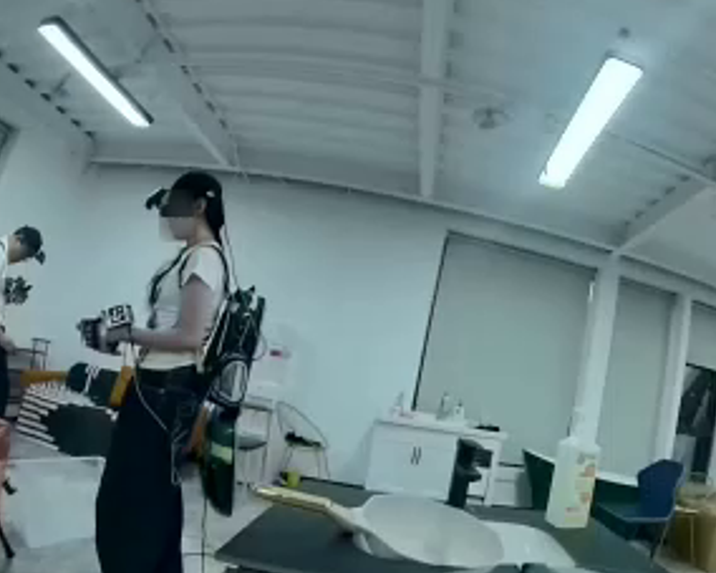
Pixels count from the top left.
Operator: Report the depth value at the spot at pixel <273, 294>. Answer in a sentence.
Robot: It's roughly 386 cm from the lens.
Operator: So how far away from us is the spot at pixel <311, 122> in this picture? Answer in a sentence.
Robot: The depth is 343 cm.
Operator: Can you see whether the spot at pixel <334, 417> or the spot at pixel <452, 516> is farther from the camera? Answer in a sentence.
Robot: I think the spot at pixel <334, 417>.
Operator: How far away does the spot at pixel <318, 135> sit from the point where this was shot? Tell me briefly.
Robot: Approximately 358 cm.
